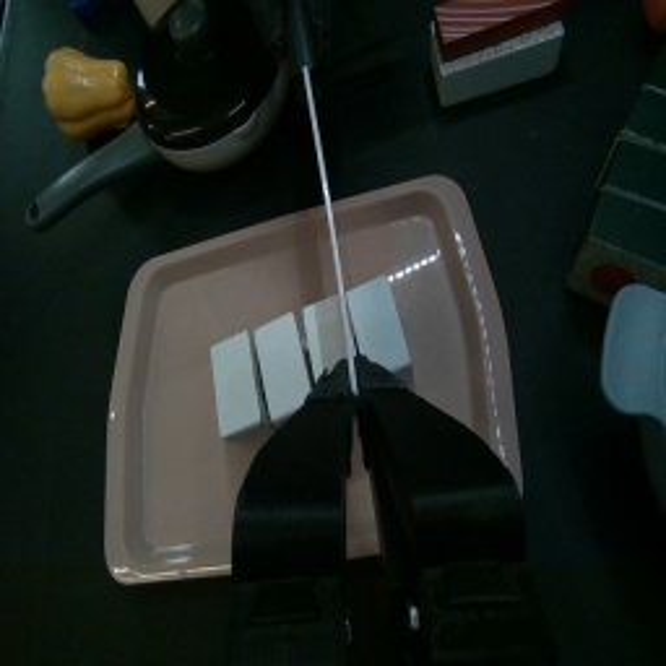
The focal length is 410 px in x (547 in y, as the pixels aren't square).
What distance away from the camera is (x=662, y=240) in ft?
0.62

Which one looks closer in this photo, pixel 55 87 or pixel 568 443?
pixel 568 443

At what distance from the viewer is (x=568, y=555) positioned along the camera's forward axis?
18.3 centimetres

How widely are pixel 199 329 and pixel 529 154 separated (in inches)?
8.88

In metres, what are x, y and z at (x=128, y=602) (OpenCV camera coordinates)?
(-0.111, 0.110, 0.220)

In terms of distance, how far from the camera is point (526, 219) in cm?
24.1

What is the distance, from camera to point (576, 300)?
220 millimetres

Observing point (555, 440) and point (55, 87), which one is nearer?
point (555, 440)

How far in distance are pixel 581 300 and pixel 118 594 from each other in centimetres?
28.1

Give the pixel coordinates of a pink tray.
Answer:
(183, 303)

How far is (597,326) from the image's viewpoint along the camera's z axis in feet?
0.70

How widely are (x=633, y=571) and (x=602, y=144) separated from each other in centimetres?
18.2

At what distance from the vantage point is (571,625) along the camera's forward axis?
17.4 cm

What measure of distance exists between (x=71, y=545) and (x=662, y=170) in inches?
13.97

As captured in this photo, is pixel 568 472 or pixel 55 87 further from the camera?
pixel 55 87

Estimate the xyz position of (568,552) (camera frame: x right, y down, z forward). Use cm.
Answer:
(10.7, 7.4, 18.4)

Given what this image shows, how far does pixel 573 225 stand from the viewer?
0.23 metres

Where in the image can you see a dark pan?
(193, 110)

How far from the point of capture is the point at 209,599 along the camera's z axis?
0.692ft
